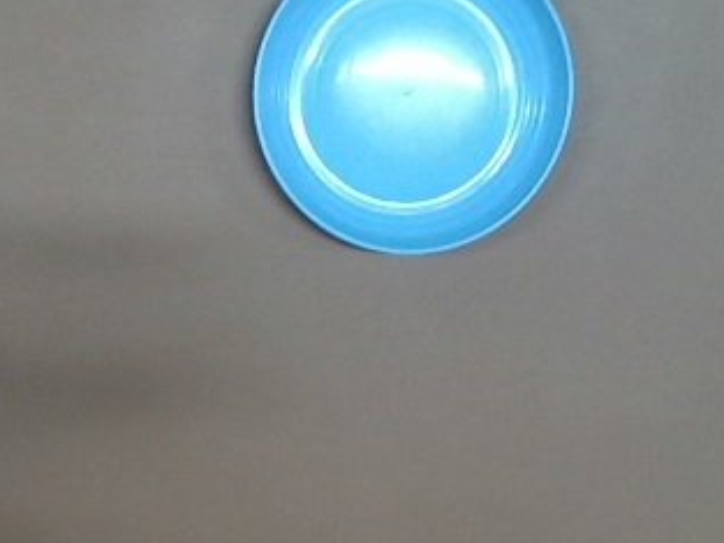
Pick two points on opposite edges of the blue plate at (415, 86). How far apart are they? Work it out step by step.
Physical size ≈ 19.6 cm
Edges: (255, 91), (572, 91)
Size in pixels = 572 - 255 = 317 px
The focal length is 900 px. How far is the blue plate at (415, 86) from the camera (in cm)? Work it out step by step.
Depth = focal length * physical size / size in pixels = 900 * 19.6 / 317 = 55.6 cm
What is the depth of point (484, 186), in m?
0.58
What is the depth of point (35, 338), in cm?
60.5
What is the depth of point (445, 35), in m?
0.56
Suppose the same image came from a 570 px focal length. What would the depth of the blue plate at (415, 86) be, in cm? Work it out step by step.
Depth = focal length * physical size / size in pixels = 570 * 19.6 / 317 = 35.2 cm
